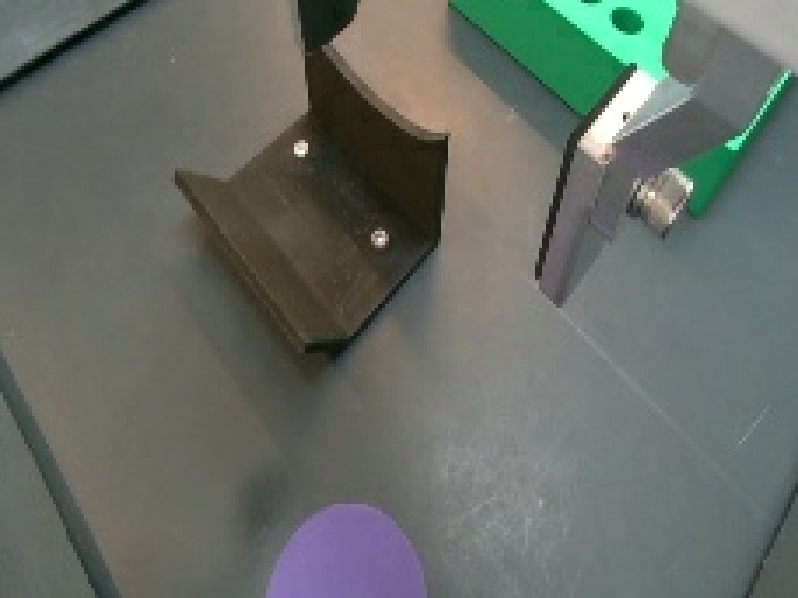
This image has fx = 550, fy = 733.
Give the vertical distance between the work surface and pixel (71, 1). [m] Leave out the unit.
0.019
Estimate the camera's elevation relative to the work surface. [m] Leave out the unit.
0.285
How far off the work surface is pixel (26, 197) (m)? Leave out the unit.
0.000
